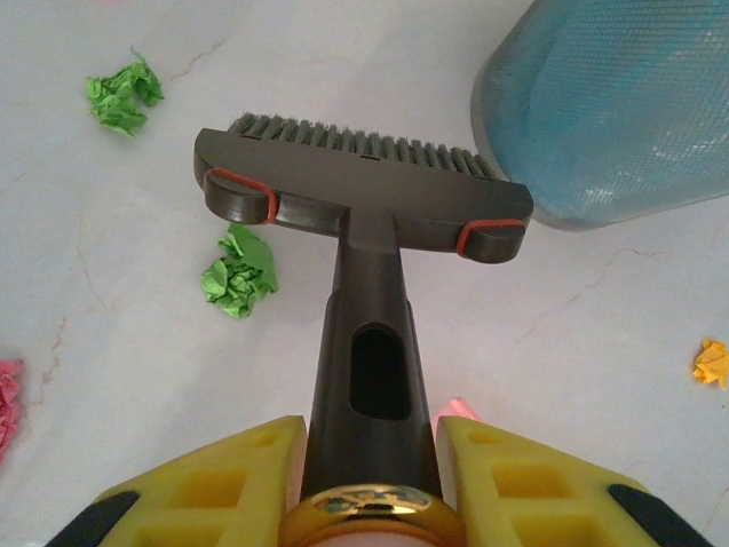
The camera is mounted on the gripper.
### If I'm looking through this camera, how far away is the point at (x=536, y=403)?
~15.8 in

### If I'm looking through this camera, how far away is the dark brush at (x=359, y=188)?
~6.7 in

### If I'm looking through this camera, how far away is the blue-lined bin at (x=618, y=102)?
~11.0 in

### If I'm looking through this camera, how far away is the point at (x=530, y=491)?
~2.6 in

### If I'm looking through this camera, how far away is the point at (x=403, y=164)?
~7.7 in

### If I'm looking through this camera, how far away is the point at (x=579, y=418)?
~16.2 in

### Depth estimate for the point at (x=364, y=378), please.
~3.8 in

